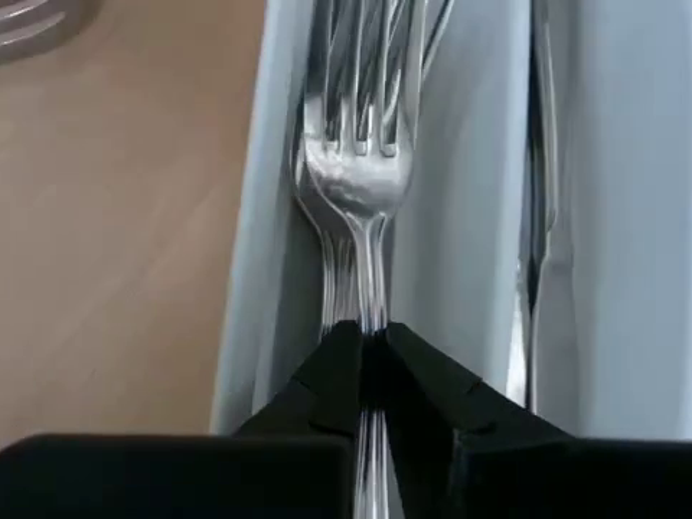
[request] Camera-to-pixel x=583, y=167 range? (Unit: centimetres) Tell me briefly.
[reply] Maybe 15.8 cm.
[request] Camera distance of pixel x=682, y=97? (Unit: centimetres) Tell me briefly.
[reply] Estimated at 14.0 cm.
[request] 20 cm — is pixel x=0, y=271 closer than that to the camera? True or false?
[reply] true
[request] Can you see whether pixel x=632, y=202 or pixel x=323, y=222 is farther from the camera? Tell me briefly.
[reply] Pixel x=632, y=202 is farther.
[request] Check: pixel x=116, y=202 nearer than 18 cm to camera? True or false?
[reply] true
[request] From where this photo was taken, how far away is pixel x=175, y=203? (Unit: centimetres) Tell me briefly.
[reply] It's roughly 12.3 cm from the lens.
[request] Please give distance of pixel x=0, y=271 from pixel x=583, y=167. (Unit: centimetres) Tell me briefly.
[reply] That's roughly 17.2 cm.
